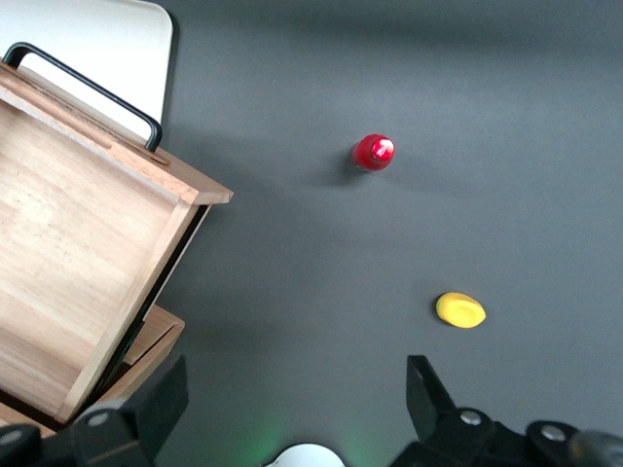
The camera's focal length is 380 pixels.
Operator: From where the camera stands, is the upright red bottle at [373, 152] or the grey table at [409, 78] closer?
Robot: The upright red bottle.
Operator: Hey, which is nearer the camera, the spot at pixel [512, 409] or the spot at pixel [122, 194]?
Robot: The spot at pixel [122, 194].
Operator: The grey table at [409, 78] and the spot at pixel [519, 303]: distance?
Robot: ~444 millimeters.
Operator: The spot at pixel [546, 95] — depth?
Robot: ~623 millimeters.
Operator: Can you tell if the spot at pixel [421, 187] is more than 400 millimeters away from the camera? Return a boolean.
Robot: True
